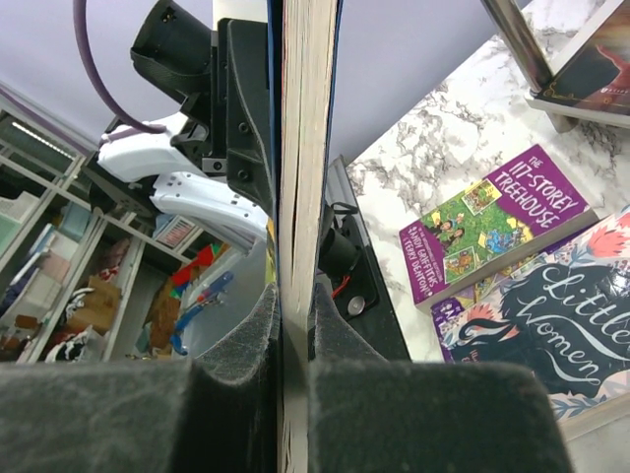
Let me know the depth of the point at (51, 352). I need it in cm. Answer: 183.9 cm from the camera.
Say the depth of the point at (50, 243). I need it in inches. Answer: Roughly 85.9 in from the viewpoint.
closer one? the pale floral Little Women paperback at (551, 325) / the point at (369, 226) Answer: The pale floral Little Women paperback at (551, 325) is nearer the lens.
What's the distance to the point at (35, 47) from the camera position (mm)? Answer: Depth: 614 mm.
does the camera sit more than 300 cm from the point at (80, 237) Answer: no
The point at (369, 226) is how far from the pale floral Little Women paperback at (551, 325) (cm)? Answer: Around 34.9 cm, point to point.
